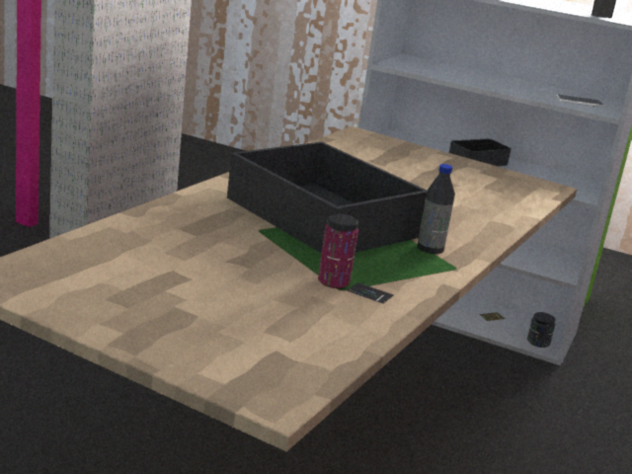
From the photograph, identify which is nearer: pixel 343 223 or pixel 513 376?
pixel 343 223

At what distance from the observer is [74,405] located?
8.764 ft

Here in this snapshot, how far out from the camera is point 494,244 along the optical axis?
2.303 m

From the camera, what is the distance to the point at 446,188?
214.1 centimetres

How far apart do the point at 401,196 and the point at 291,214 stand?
26.0cm

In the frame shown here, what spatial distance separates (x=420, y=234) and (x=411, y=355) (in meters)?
1.076

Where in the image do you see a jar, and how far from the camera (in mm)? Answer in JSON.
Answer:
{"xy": [338, 251], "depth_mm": 1913}

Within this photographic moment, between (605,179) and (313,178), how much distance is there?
105.8cm

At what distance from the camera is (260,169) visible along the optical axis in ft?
7.337

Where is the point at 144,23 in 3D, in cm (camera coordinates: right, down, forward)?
(-60.4, -75.3, 329.0)

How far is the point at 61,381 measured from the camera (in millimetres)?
2775

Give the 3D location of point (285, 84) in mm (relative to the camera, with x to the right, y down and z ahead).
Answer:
(-157, -793, 4853)

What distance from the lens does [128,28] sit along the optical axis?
3.226 metres

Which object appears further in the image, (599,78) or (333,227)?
(599,78)

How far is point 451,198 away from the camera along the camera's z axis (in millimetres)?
2151

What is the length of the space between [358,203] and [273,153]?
15.35 inches

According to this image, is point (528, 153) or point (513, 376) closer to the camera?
point (513, 376)

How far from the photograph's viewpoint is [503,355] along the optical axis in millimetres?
3278
